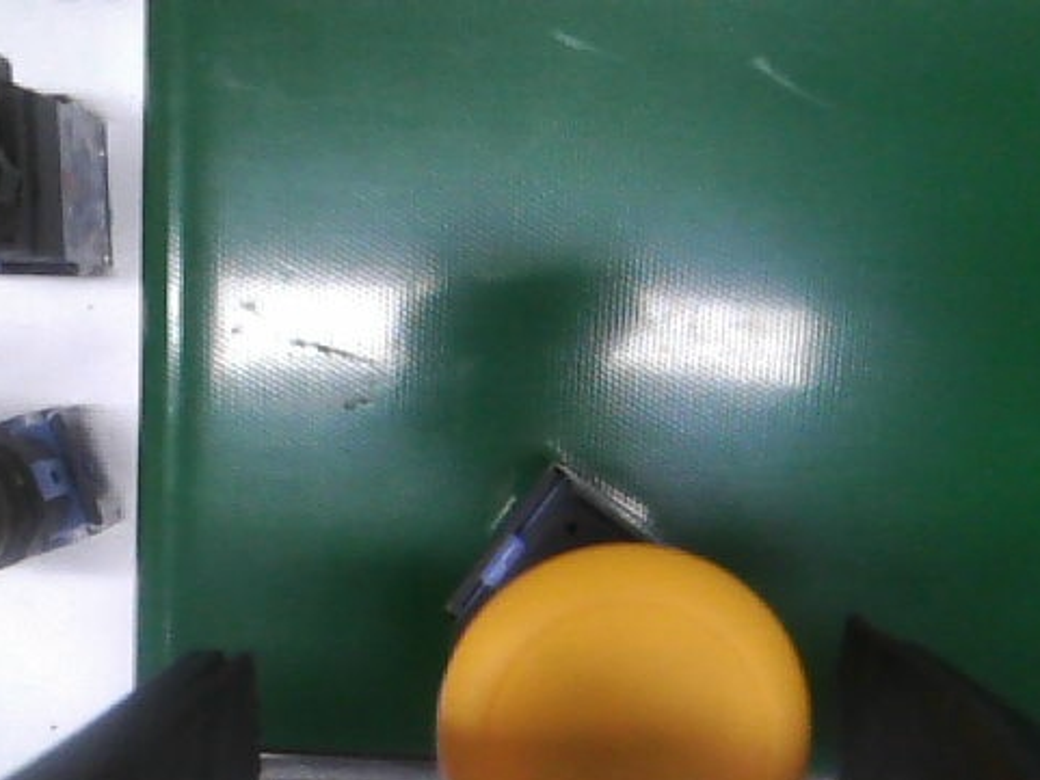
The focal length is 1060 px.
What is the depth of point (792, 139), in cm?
17.0
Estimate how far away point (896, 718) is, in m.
0.110
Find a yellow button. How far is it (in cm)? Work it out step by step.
Location: (625, 711)
Opposite edges: (440, 729), (809, 729)
Size in the image = 809 - 440 = 369 px
Physical size ≈ 4.0 cm
Distance from the camera = focal length × physical size / size in the image = 1060 × 4.0 / 369 = 11.5 cm
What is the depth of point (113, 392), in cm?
24.6
